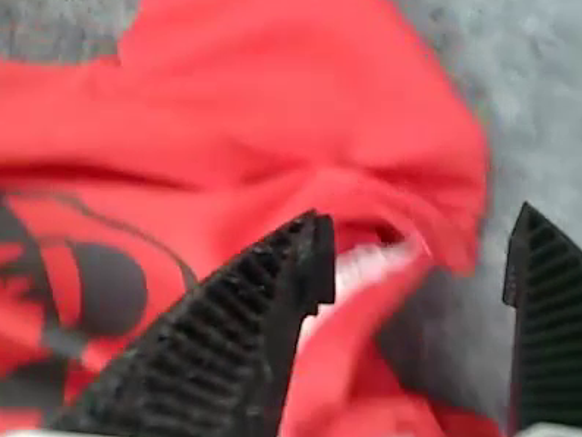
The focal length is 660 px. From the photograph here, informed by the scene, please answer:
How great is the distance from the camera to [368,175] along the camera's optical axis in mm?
222

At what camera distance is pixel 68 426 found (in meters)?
0.089

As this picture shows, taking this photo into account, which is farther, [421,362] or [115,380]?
[421,362]

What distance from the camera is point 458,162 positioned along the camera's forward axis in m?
0.219

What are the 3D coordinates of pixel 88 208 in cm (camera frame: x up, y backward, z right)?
(0.4, -25.2, -7.4)

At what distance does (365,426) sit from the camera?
8.43 inches

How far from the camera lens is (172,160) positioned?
0.234 metres

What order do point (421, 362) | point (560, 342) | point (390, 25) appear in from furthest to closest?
point (421, 362), point (390, 25), point (560, 342)

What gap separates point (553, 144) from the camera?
0.722ft

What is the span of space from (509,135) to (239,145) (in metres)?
0.093

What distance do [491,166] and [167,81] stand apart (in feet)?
0.379

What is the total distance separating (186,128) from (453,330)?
12.2 centimetres

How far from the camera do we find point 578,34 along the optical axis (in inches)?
8.19

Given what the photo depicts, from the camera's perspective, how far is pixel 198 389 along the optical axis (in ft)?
0.310

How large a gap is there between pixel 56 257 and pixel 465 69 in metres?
0.164

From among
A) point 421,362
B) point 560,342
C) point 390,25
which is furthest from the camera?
point 421,362

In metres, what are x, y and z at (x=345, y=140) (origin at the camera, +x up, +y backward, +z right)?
(0.027, -0.224, 0.018)

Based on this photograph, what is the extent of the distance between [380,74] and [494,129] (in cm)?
4.4

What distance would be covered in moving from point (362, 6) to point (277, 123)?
4.8cm

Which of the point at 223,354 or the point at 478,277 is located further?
the point at 478,277

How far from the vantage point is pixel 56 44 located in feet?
0.774

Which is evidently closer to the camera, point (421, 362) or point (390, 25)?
point (390, 25)

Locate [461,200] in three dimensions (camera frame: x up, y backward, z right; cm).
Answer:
(0.6, -22.6, 5.9)
